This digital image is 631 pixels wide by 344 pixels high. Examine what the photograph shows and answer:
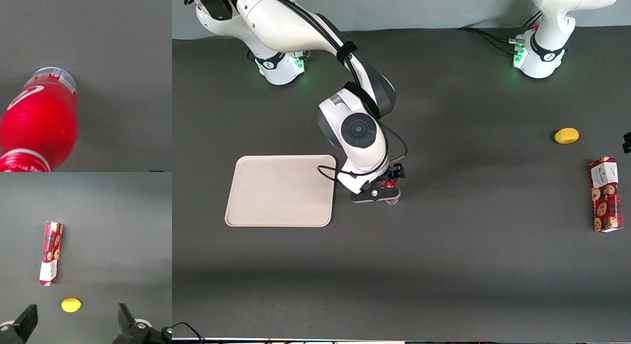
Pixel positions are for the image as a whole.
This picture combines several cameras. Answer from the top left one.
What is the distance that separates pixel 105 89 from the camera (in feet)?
1.031

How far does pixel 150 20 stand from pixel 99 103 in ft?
0.319

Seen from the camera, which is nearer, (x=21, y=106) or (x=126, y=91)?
(x=21, y=106)

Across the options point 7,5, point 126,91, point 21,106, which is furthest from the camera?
point 126,91

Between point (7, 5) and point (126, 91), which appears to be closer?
point (7, 5)

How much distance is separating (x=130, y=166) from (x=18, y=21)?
0.626ft

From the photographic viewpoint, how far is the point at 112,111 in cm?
32.0

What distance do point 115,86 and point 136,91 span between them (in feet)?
0.073

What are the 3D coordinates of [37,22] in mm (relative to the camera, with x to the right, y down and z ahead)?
(-48, -62, 295)

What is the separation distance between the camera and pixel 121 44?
11.99 inches

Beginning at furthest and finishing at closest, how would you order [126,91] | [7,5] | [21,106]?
[126,91] → [7,5] → [21,106]

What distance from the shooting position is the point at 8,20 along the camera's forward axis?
11.55 inches

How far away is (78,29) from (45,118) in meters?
0.140

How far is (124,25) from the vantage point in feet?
0.986

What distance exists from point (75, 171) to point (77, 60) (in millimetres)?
120

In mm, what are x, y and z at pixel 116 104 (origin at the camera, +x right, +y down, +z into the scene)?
(31, 19, 318)

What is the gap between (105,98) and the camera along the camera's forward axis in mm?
316

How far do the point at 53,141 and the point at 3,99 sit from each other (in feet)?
0.505

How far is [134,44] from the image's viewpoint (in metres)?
0.305

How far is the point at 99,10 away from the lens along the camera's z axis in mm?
296

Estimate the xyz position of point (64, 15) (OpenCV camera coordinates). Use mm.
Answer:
(-21, -69, 295)

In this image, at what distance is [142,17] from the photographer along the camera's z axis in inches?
11.79
